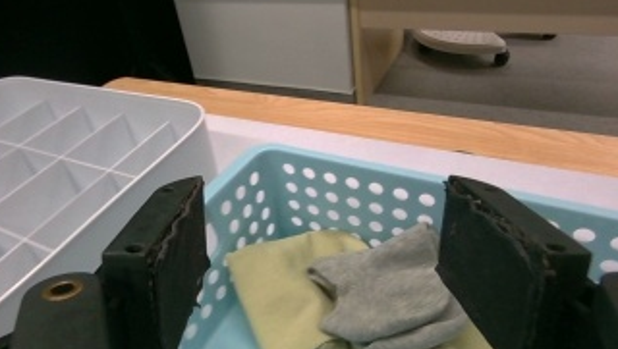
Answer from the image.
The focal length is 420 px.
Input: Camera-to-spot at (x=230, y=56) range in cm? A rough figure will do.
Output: 168
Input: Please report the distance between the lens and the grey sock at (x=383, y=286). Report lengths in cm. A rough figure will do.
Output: 24
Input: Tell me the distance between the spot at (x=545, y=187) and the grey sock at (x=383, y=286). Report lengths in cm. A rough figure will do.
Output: 18
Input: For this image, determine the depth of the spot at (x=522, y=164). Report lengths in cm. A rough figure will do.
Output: 36
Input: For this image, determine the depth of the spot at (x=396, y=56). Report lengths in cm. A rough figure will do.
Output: 193
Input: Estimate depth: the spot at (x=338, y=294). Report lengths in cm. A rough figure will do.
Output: 25
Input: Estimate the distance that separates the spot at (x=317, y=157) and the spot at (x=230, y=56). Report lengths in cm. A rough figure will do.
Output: 153
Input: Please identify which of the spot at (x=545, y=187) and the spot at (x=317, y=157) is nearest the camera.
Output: spot at (x=317, y=157)
